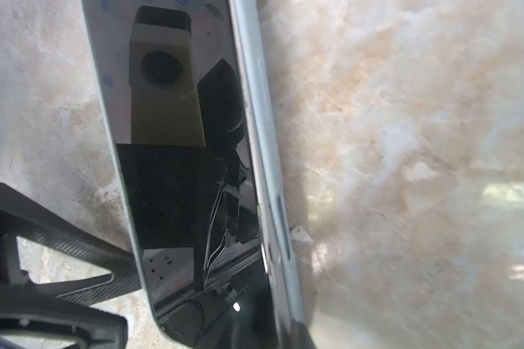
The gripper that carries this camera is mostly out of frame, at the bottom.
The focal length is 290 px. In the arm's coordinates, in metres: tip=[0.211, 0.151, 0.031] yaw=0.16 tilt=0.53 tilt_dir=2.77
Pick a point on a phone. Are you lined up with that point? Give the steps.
Phone: at (169, 5)
Where the gripper would land: (272, 322)
Gap right in the image: about -0.040 m
Gap up in the image: about 0.101 m
Image right, in the arm's axes = (cos(yaw), sin(yaw)) = (cos(0.16), sin(0.16)) = (0.987, 0.159)
Image up, in the arm's axes = (-sin(yaw), cos(yaw)) = (-0.159, 0.987)
Move = gap right * image right + gap up * image up = -0.040 * (0.987, 0.159) + 0.101 * (-0.159, 0.987) = (-0.056, 0.093) m
New position = tip + move = (0.211, 0.151) + (-0.056, 0.093) = (0.155, 0.244) m
Distance to move = sqrt((-0.056)^2 + 0.093^2) = 0.109 m
Lined up (within 0.02 m)? 0.109 >= 0.02, so no
